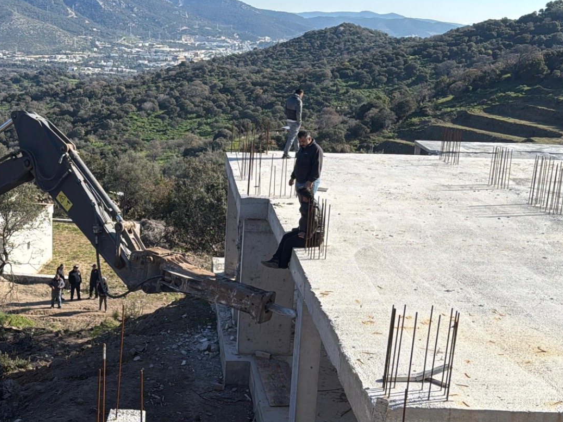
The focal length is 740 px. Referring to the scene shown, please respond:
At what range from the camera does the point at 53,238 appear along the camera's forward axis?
3171 cm

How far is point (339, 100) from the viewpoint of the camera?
2113 inches

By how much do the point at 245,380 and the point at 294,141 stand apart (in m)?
6.21

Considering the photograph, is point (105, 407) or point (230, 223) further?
point (230, 223)

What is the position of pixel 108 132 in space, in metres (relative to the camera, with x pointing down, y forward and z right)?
(-5.81, 53.83, -12.72)

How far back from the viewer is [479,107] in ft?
138

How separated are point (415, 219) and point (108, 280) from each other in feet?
52.2

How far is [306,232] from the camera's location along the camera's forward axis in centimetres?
927

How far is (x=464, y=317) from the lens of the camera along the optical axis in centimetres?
744

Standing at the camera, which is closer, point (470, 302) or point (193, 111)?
point (470, 302)

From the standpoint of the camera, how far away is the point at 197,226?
29619 millimetres

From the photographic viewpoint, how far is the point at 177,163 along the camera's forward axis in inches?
1667

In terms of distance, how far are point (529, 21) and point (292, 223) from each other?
62.7m

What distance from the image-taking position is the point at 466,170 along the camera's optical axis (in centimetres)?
1654

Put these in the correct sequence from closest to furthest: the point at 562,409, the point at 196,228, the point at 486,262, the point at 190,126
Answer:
the point at 562,409, the point at 486,262, the point at 196,228, the point at 190,126

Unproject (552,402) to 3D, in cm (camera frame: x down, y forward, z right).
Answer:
(139, 555, 195)

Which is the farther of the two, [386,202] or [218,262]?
[218,262]

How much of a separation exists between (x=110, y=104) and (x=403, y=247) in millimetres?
54372

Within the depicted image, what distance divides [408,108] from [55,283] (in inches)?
1089

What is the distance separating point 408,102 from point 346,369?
3915 cm

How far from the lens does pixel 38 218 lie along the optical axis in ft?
84.6

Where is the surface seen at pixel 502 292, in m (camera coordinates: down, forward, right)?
(0.88, 8.27, 2.37)

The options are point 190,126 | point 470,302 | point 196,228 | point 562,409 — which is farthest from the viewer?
point 190,126
